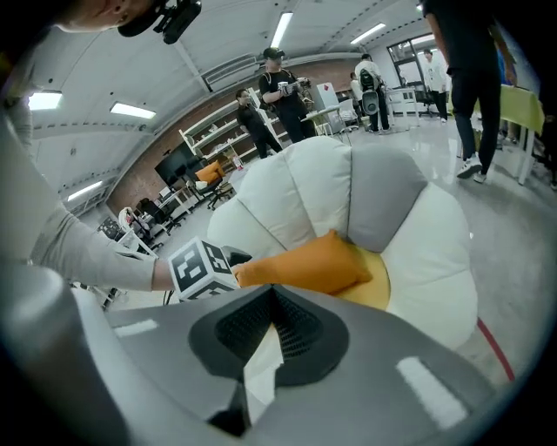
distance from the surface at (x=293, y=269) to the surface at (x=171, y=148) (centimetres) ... 473
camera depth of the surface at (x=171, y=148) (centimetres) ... 300
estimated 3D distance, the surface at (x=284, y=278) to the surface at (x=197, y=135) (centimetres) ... 425
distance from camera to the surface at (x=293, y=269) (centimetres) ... 32
